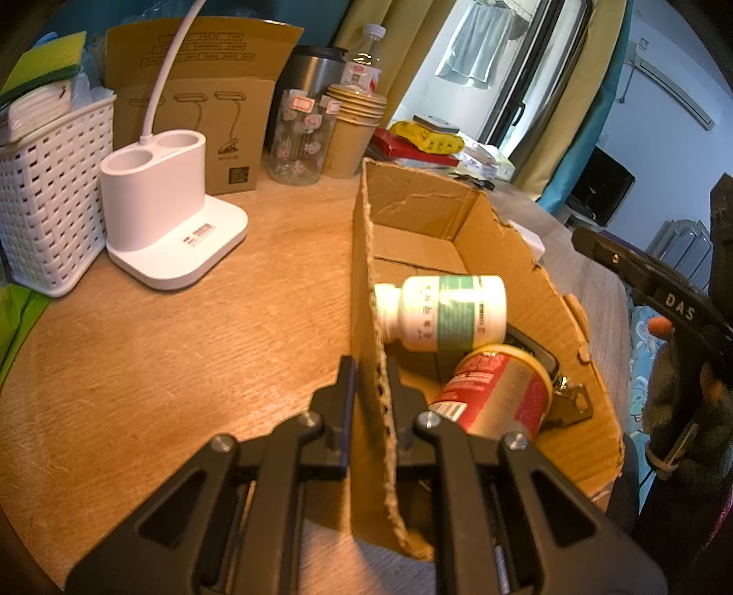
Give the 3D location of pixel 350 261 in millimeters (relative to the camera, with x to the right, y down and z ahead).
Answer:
(-11, -27, 225)

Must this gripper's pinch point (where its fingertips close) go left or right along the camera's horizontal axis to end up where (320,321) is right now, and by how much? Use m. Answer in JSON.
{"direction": "left", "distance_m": 0.027}

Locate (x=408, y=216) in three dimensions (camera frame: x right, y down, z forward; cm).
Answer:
(4.3, -7.6, 26.4)

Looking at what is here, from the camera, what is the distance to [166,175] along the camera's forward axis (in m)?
0.14

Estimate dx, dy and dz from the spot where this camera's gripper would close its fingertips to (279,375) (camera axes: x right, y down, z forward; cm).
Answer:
(-4.4, 0.8, 0.9)

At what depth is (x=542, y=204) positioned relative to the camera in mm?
975

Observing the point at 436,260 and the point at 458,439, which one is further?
the point at 436,260

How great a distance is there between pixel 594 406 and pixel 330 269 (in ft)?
0.65

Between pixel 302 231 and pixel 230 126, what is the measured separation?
121mm

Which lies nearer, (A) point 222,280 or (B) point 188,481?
(B) point 188,481

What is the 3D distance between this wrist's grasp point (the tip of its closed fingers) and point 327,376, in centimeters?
2.9

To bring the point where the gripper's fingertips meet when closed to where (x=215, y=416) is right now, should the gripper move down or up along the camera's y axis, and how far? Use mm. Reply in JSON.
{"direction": "down", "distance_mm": 24}

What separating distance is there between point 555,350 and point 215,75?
1.030 feet

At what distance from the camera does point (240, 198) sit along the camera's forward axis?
0.24m

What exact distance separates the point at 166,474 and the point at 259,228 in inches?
7.63

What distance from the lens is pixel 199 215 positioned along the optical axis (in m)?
0.19

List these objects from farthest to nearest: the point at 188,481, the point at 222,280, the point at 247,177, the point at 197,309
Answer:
1. the point at 247,177
2. the point at 222,280
3. the point at 197,309
4. the point at 188,481

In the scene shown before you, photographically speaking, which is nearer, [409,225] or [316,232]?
[316,232]

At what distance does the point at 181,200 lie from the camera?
0.542 ft

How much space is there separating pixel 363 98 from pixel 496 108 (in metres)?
1.02

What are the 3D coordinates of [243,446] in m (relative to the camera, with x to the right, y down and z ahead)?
(-0.036, 0.045, 0.070)

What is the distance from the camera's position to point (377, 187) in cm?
24.2

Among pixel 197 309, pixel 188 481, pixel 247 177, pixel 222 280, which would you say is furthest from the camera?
pixel 247 177

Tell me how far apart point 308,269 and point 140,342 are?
128mm

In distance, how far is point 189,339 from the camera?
0.13 m

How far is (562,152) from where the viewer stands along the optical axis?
2.743 ft

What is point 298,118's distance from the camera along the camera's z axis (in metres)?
0.23
